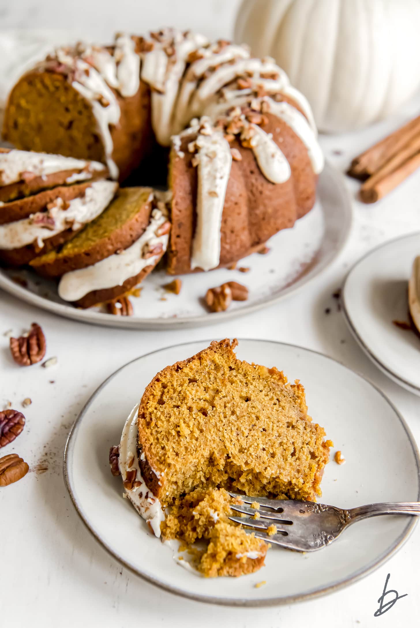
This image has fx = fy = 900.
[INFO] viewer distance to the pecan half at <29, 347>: 53 cm
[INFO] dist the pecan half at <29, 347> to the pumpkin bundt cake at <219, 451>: 15 cm
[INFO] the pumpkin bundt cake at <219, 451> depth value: 44 cm
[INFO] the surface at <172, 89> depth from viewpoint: 62 cm
